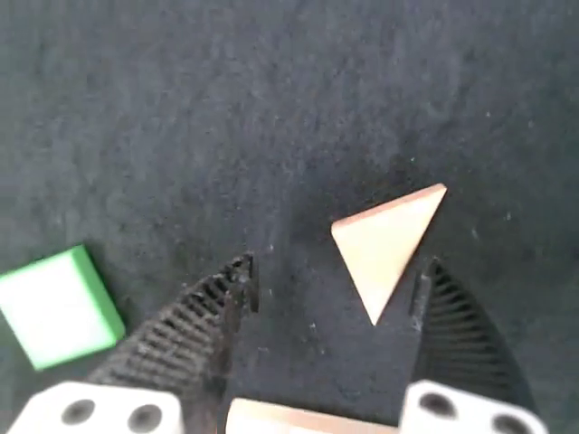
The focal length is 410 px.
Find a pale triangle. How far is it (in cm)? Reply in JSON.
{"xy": [384, 244], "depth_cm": 13.2}
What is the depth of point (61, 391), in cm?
7.7
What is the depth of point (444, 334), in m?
0.09
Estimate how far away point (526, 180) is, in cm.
12.6
